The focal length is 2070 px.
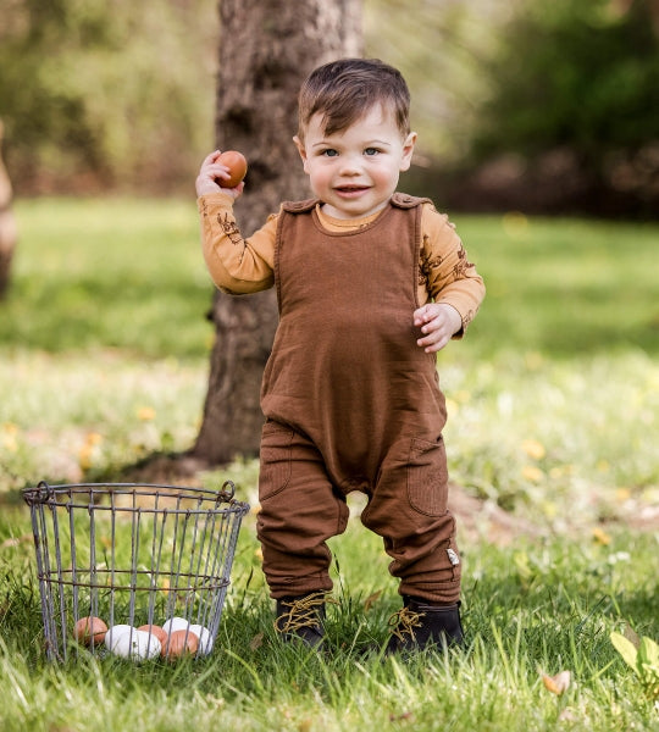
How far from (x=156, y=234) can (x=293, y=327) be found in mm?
19761

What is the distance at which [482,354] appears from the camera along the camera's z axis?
547 inches

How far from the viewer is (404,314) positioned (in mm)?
4807

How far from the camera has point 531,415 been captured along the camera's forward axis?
404 inches

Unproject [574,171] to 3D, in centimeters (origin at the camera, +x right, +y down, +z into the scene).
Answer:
(477, -379, 4027)

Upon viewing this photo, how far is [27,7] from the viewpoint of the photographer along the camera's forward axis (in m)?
19.8

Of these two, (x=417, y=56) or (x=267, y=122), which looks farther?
(x=417, y=56)

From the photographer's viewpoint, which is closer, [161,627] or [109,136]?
[161,627]

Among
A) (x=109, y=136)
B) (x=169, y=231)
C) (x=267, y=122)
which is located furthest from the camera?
(x=109, y=136)

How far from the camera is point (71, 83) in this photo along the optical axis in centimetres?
2604

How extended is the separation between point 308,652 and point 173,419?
5237 mm

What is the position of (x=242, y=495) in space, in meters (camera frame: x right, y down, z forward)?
(-0.31, 0.46, 7.39)

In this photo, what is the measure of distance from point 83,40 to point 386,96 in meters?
18.3

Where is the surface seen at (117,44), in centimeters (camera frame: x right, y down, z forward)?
(-232, -352, 2263)

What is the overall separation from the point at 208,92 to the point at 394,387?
2555cm

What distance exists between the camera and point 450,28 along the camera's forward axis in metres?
34.3

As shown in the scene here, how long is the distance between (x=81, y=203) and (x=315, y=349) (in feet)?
97.6

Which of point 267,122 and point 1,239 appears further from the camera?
point 1,239

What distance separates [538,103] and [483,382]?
31415 millimetres

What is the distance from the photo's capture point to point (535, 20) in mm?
42110

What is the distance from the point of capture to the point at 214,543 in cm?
656

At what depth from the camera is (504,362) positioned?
525 inches

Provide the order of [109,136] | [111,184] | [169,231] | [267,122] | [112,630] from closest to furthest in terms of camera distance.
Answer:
[112,630], [267,122], [169,231], [109,136], [111,184]
